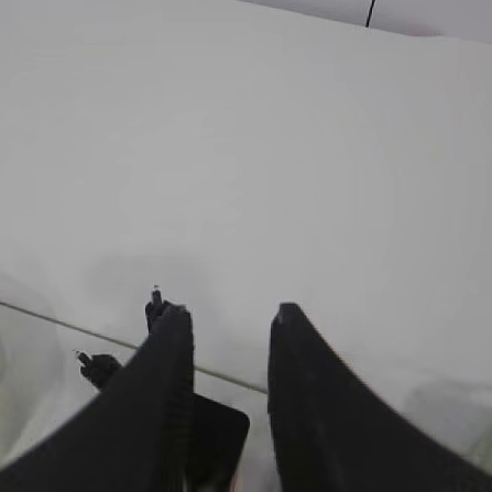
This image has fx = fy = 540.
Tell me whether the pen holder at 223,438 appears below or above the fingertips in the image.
below
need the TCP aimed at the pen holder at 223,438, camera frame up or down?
down
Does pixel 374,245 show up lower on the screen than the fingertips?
no
